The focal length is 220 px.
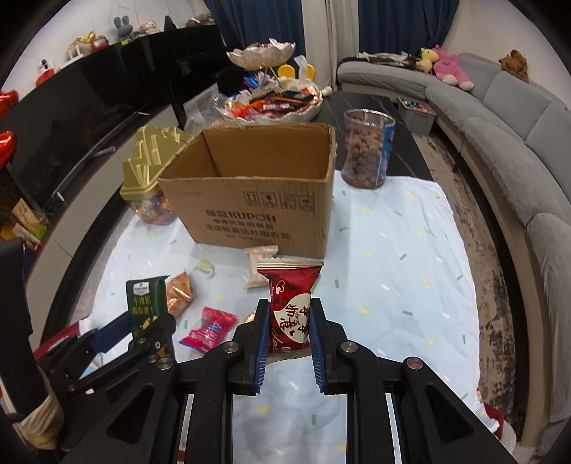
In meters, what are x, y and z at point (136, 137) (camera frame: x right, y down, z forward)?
(-0.314, -0.223, 0.334)

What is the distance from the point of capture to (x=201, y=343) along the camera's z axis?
24.5 cm

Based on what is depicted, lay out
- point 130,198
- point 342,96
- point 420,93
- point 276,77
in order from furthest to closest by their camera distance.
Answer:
point 420,93 > point 342,96 > point 276,77 > point 130,198

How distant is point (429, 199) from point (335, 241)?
0.750 ft

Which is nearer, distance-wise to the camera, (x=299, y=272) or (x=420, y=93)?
(x=299, y=272)

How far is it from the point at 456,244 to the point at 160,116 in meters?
1.82

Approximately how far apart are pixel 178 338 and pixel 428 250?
16.65 inches

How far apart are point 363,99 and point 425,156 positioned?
0.68m

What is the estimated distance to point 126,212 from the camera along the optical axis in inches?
45.19

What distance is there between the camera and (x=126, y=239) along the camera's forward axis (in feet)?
1.34

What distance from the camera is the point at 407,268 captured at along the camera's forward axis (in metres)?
0.30

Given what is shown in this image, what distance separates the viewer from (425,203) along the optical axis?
0.37 meters

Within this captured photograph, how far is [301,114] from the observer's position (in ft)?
1.47

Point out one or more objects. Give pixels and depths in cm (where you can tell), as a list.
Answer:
- red pack (290, 311): 10.8 cm
- clear jar (368, 150)
- desk (410, 286): 28.8 cm
- box (257, 193): 24.1 cm
- pink pack (209, 328): 25.8 cm

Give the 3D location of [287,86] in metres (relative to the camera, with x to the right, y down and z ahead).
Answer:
(-0.004, -0.604, 0.677)

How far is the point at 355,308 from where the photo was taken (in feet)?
0.93

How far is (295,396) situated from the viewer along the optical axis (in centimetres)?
22.4

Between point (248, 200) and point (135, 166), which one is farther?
point (135, 166)
